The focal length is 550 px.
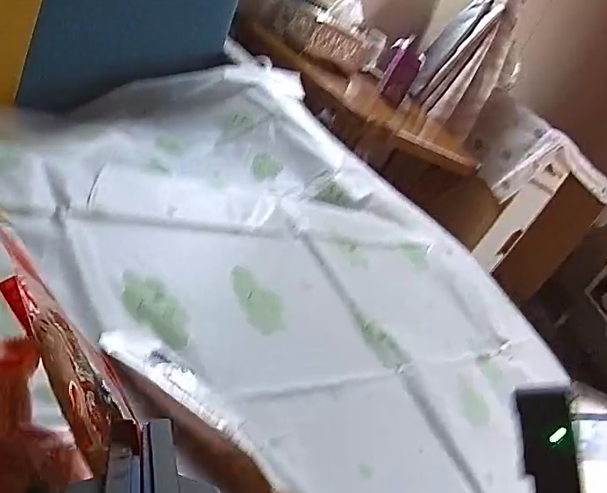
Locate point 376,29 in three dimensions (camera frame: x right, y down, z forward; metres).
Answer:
(0.262, -0.673, 1.642)

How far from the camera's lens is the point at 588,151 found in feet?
8.85

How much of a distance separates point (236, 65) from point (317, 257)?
2.017 feet

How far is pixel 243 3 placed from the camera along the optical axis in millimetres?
1340

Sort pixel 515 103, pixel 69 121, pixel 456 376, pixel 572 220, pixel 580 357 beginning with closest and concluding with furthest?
pixel 456 376 → pixel 69 121 → pixel 515 103 → pixel 572 220 → pixel 580 357

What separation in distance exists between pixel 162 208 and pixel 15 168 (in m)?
0.13

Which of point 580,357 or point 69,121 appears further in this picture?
point 580,357

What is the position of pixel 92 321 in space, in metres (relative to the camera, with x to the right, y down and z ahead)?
(-0.127, 0.046, 0.314)

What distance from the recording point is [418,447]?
0.41m

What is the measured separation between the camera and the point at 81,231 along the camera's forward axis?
0.37 meters

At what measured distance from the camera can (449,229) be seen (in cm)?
190.6

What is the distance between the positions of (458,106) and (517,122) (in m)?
0.23

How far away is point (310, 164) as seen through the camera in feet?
2.70

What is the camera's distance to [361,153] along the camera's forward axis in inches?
42.24

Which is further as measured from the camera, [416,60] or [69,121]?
[416,60]

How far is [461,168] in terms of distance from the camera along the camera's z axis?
4.350ft

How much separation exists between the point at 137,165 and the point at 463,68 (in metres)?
1.29

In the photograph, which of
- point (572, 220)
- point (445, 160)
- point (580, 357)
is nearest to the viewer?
point (445, 160)

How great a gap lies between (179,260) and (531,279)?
7.671 feet

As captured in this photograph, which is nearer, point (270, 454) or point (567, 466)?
point (567, 466)

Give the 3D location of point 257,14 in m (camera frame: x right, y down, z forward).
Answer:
(-0.090, -0.615, 1.380)

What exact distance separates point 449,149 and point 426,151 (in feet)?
0.62

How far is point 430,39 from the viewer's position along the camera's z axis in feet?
5.76
